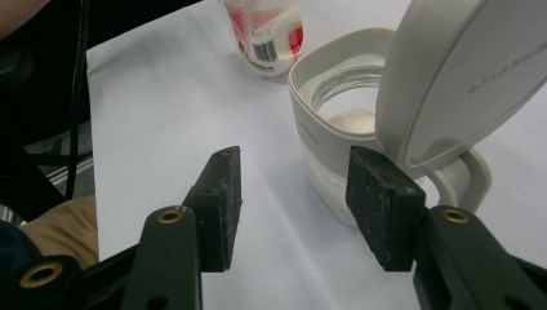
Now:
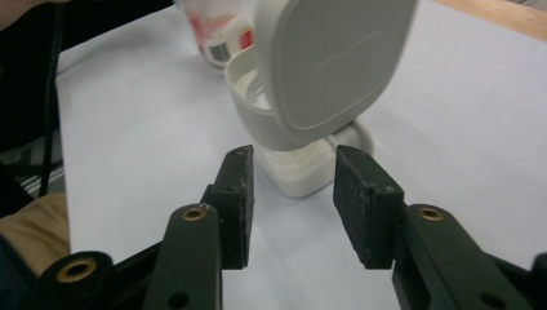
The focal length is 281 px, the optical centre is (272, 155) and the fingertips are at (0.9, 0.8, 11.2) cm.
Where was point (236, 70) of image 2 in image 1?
[302, 72]
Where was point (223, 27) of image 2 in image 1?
[272, 23]
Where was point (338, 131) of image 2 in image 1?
[446, 164]
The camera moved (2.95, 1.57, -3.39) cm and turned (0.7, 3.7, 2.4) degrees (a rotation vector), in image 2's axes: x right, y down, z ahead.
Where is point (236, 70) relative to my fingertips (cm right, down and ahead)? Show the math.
In image 1: (302, 72)
Lens distortion: small
Corrected for the turn = (302, 72) rotated by (-0.7, -3.7, -2.4) degrees = (280, 75)
Shift in x = 280 - 236 = 44 px
Pixels from centre = 280 - 272 = 8 px
Depth = (focal length * move right - pixels from centre * move ahead) / shift = (281 * 2.95 - 8 * (-3.39)) / 44 = (828.95 - (-27.12)) / 44 = 856.07 / 44 = 19.5 cm
Right of the camera = (x - centre x) * depth / focal length = (236 - 272) * 19.5 / 281 = -2.5 cm
Down from the camera = (y - centre y) * depth / focal length = (70 - 155) * 19.5 / 281 = -5.9 cm
From the fingertips = (right, down, depth) - fingertips = (-2.5, -5.9, 19.5) - (0.9, 0.8, 11.2) = (-3.4, -6.7, 8.3) cm
Would the fingertips close on that exact spot? no
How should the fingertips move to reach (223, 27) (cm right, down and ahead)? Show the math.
In image 1: (272, 23)
Lens distortion: small
Corrected for the turn = (272, 23) rotated by (-0.7, -3.7, -2.4) degrees = (248, 27)
Shift in x = 248 - 223 = 25 px
Pixels from centre = 248 - 272 = -24 px
Depth = (focal length * move right - pixels from centre * move ahead) / shift = (281 * 2.95 - (-24) * (-3.39)) / 25 = (828.95 - 81.36) / 25 = 747.59 / 25 = 29.9 cm
Right of the camera = (x - centre x) * depth / focal length = (223 - 272) * 29.9 / 281 = -5.2 cm
Down from the camera = (y - centre y) * depth / focal length = (27 - 155) * 29.9 / 281 = -13.6 cm
From the fingertips = (right, down, depth) - fingertips = (-5.2, -13.6, 29.9) - (0.9, 0.8, 11.2) = (-6.1, -14.4, 18.7) cm
Would the fingertips close on that exact spot? no
